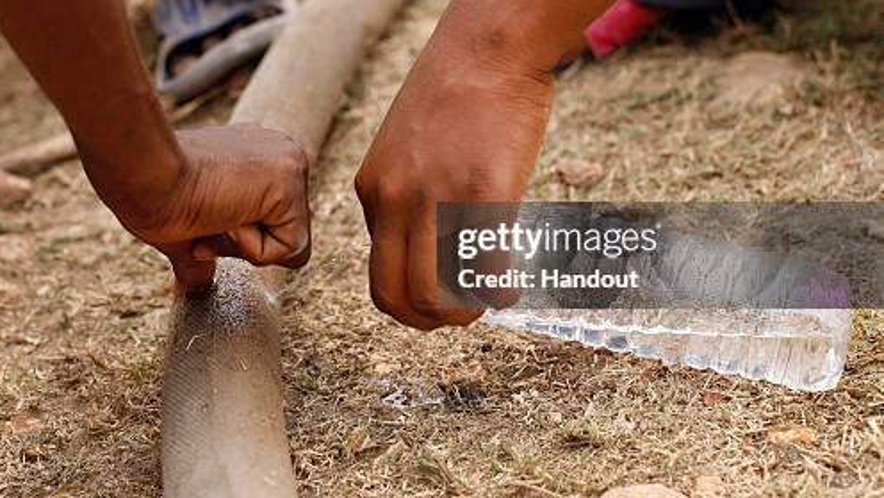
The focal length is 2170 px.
Query: How far does the camera sit from the clear plastic water bottle at column 701, row 309 (meters)? Digits only.
Result: 1.066
Query: Depth reading at the surface at column 551, row 20 (meters)? Digits only.
Result: 0.969
Query: Please report the distance between the lens and the surface at column 109, row 166. I need it in meters. Digits only.
Result: 0.953
Query: Quick one: depth of the red shoe (meters)? Digits only.
Result: 1.390
Query: How far from the clear plastic water bottle at column 701, row 309 is the stone on ground at column 758, row 79 (meters)? Digits only.
Result: 0.292
Query: How far apart are the red shoe at column 621, row 25 and the surface at column 332, row 199 in real space, point to point (meters)? Digits only.
Result: 0.253
Query: Would you say the stone on ground at column 758, row 79 lies more than 0.5 meters from where the camera is? Answer yes or no.
Result: yes
